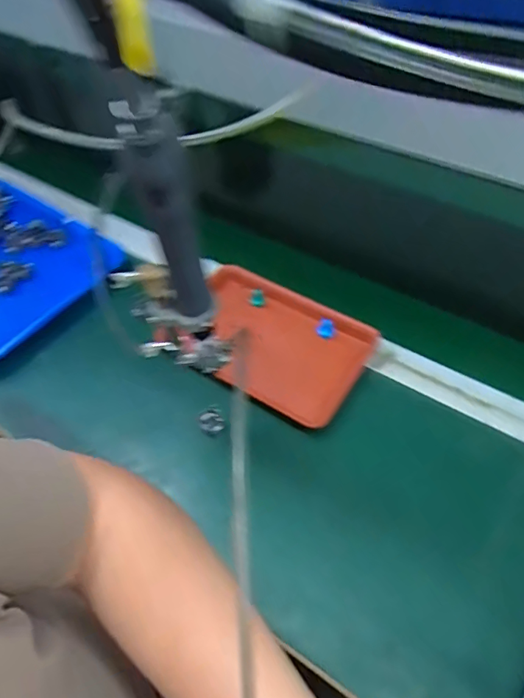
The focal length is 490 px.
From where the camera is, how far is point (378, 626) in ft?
1.465

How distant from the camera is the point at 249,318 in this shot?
654 millimetres

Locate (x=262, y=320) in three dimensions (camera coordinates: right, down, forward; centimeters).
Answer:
(0.0, -3.9, 64.8)

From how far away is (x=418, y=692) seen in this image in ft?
1.345

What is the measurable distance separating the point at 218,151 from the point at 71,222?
0.485m

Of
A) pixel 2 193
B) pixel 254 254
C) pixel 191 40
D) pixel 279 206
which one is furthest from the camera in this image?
pixel 279 206

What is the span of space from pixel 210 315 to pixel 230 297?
0.923 feet

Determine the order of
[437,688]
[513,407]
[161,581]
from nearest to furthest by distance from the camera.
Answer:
[161,581], [437,688], [513,407]

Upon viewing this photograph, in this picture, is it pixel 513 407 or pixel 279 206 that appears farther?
pixel 279 206

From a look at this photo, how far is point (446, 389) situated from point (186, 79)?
1.484ft

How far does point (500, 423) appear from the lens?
1.809ft

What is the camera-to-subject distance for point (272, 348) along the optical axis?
2.044ft

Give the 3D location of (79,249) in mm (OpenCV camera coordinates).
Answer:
(-276, -151, 735)

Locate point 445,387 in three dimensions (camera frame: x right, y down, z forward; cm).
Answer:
(22.0, 4.6, 58.4)

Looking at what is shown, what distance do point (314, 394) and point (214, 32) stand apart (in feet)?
1.338

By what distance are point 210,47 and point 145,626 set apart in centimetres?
34.2

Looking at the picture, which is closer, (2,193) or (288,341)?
(288,341)

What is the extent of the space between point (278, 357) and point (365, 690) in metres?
0.353

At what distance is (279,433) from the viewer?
1.730ft

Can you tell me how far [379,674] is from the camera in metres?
0.420

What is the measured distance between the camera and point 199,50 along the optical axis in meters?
0.256

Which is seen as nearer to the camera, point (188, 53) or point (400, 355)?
point (188, 53)

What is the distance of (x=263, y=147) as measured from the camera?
3.950 feet
